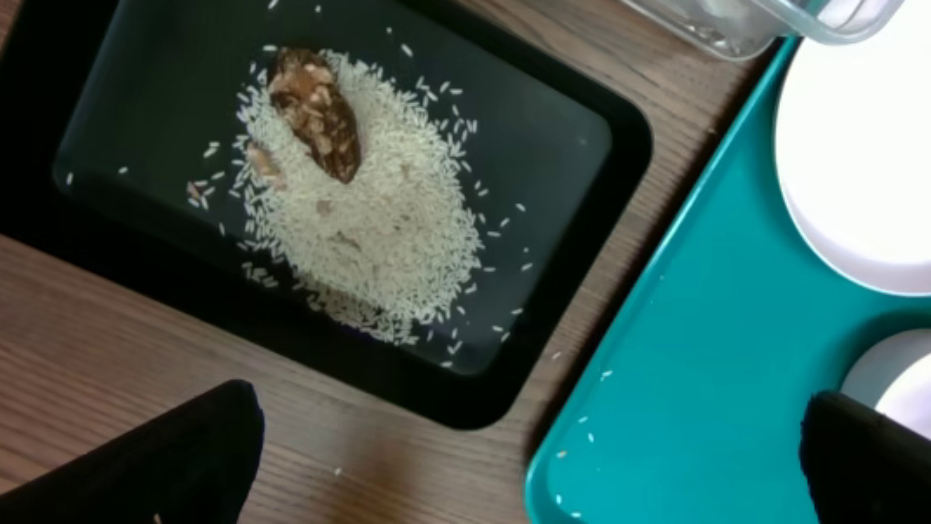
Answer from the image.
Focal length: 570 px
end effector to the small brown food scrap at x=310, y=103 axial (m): 0.187
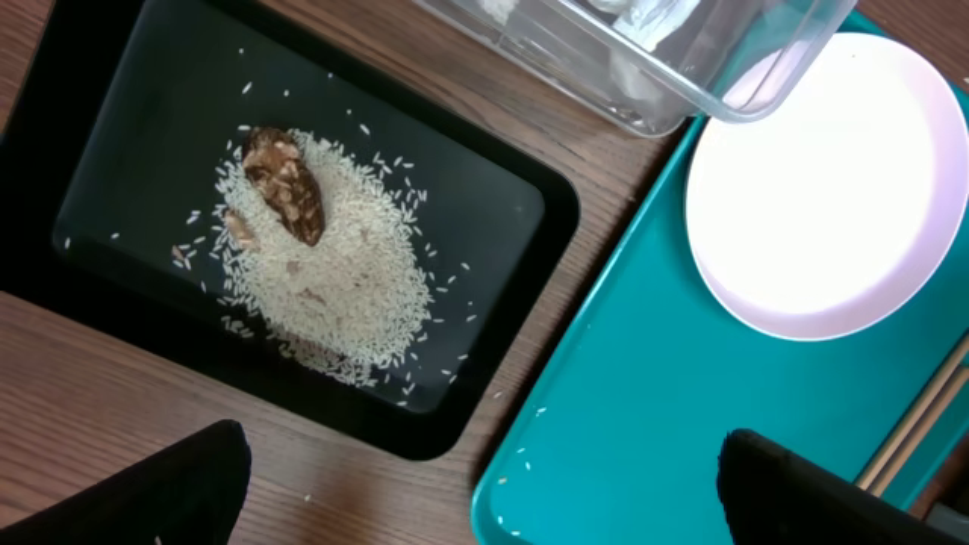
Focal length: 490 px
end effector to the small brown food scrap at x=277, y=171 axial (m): 0.187
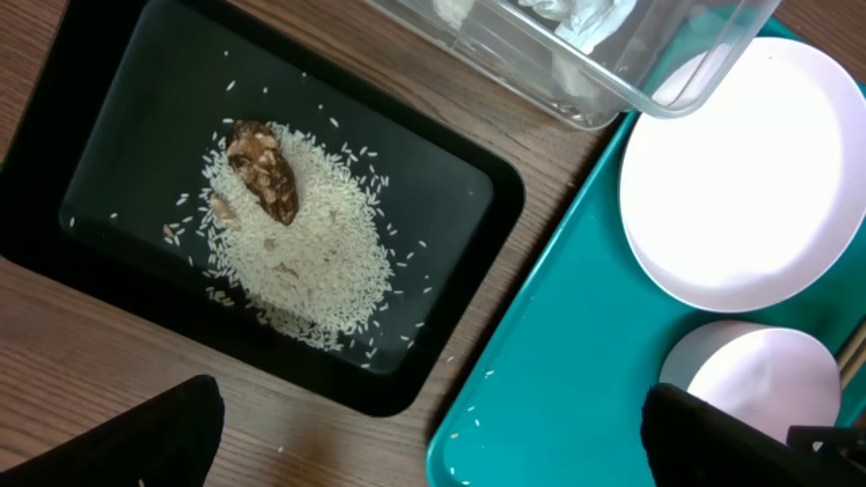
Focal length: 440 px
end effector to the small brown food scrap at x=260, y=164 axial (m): 0.187
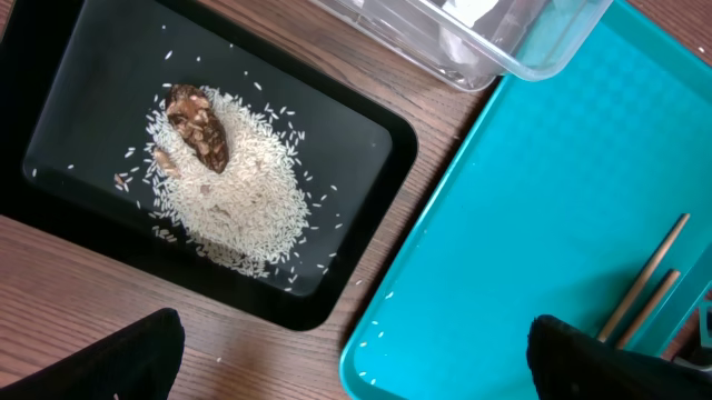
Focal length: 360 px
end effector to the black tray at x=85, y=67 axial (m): 0.204
